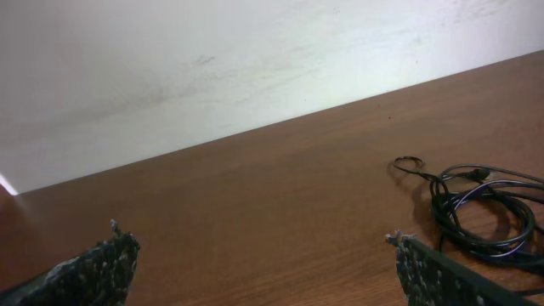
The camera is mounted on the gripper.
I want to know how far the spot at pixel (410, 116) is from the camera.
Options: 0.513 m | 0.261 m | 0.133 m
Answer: 0.513 m
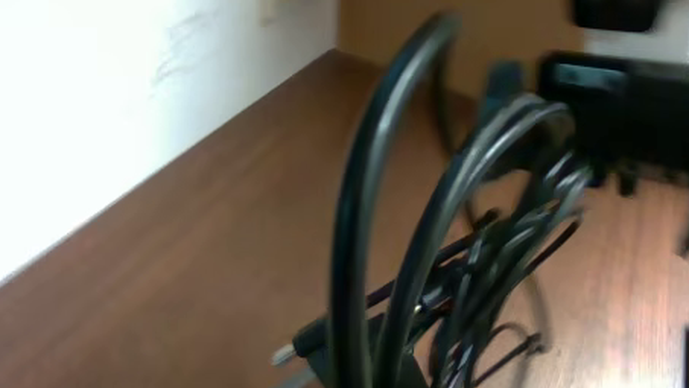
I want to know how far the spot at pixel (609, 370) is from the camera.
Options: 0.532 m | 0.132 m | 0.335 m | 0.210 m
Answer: 0.532 m
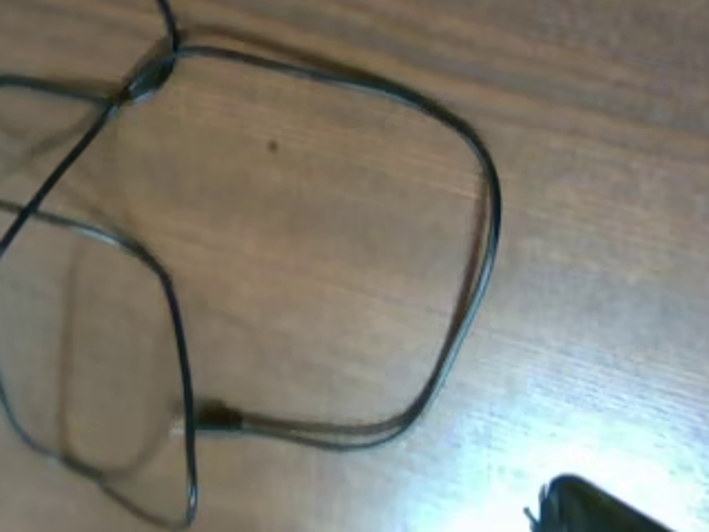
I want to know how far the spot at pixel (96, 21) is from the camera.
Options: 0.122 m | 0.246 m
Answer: 0.246 m
